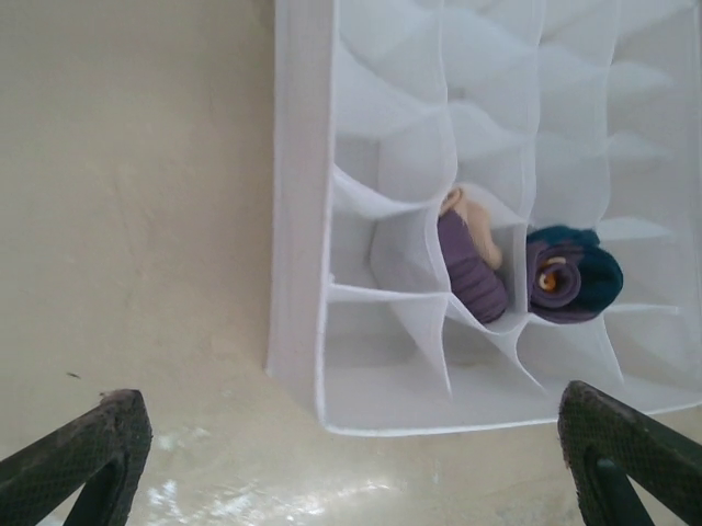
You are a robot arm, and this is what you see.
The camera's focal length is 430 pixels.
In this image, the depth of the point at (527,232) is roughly 0.30 meters.
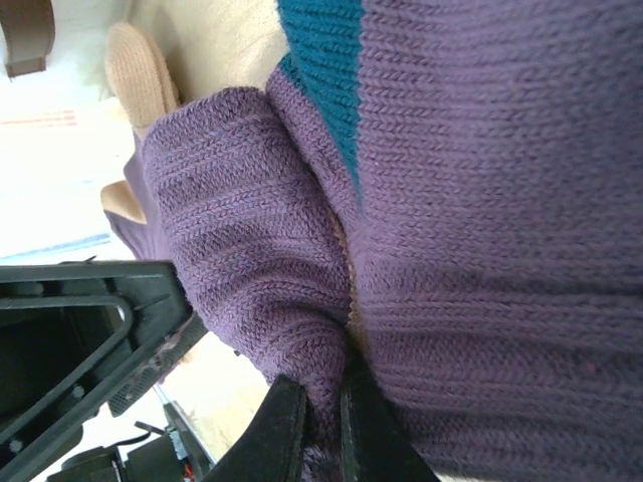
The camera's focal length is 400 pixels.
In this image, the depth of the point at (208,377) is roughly 0.29 meters.
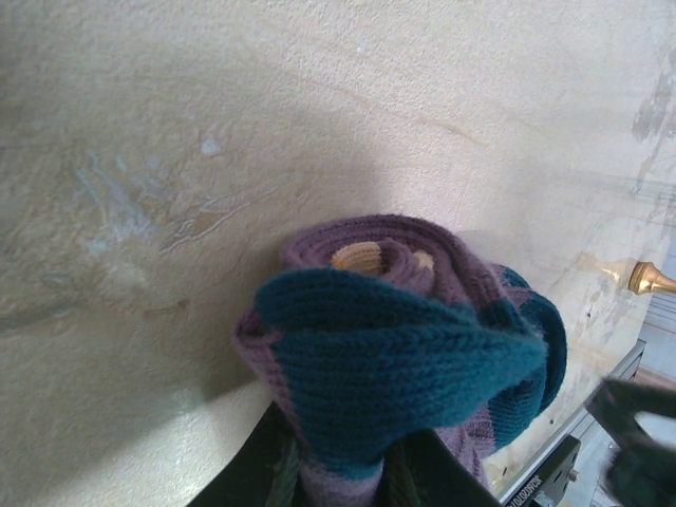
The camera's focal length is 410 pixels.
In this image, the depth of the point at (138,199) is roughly 0.07 meters.
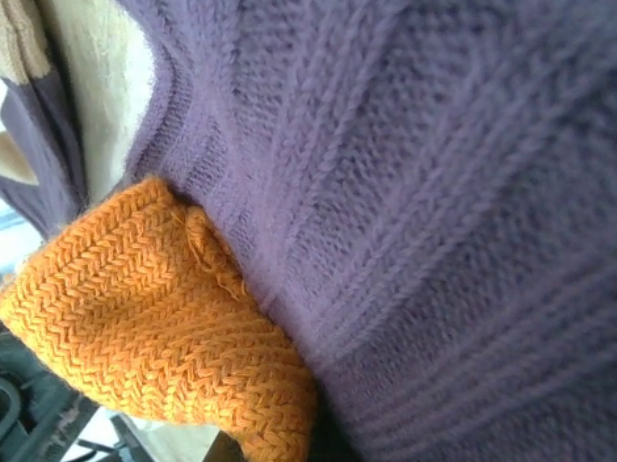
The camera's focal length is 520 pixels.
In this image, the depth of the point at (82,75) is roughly 0.16 meters.
